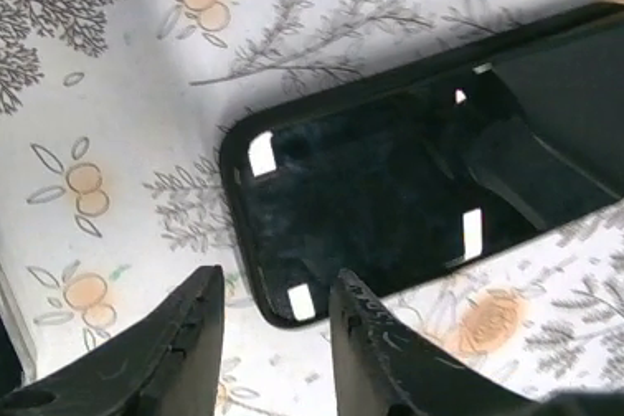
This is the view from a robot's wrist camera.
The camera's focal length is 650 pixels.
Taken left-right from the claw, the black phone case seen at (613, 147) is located 0.118 metres right.
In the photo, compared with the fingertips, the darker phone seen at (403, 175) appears higher.
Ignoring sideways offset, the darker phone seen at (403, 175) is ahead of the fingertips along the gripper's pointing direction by 0.055 metres.
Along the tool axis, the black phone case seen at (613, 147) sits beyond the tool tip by 0.079 metres.
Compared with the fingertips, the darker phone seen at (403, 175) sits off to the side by 0.039 metres right.
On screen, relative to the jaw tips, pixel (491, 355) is lower.
